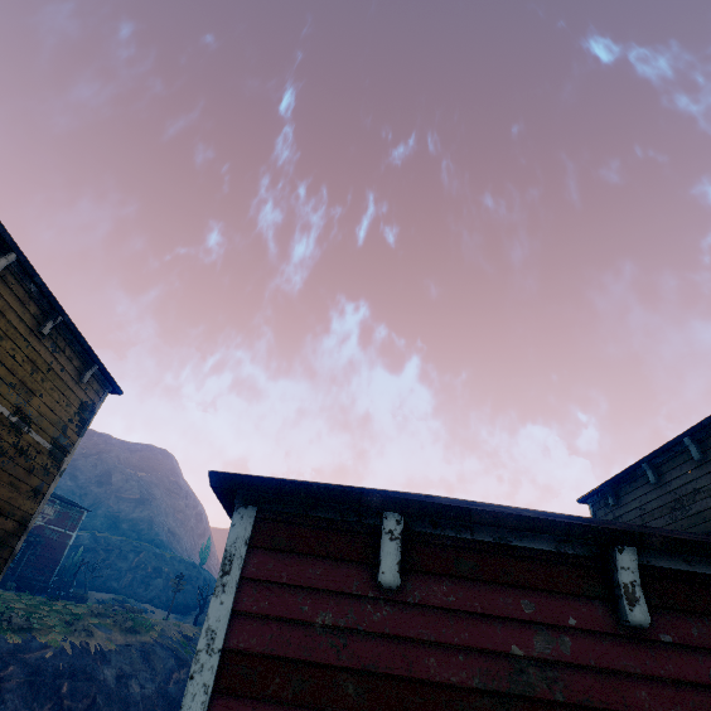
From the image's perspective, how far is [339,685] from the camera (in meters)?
2.68

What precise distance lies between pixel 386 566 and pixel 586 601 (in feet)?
4.99

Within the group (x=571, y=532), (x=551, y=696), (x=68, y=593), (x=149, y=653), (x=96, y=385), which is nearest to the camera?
(x=551, y=696)

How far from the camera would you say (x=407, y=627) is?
2.89m

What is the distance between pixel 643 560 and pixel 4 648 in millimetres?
27129

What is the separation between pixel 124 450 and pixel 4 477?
8227 cm

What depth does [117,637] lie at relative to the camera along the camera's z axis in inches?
965

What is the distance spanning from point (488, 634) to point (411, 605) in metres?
0.55

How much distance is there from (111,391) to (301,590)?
995 centimetres

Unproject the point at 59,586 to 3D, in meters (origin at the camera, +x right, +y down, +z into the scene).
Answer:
(-23.74, 18.53, 32.03)

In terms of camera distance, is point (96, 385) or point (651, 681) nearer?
point (651, 681)

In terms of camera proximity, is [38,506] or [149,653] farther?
[149,653]

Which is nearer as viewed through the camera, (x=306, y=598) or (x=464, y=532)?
(x=306, y=598)

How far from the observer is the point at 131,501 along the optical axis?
65.2 metres

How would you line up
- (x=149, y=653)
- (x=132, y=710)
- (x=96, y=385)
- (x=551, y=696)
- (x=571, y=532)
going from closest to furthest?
1. (x=551, y=696)
2. (x=571, y=532)
3. (x=96, y=385)
4. (x=132, y=710)
5. (x=149, y=653)

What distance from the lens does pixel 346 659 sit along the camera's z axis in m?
2.75

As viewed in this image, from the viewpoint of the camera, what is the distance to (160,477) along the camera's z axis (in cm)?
7799

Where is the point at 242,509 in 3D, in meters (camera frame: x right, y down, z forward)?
(-0.91, 1.24, 3.25)

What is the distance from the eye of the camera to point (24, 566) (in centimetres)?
3228

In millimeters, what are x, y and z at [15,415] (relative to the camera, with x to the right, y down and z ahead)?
(-6629, 1166, 7687)

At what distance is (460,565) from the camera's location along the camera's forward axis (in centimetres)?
316

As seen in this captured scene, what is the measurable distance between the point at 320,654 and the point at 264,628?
42 centimetres

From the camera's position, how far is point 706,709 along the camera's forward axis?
277cm
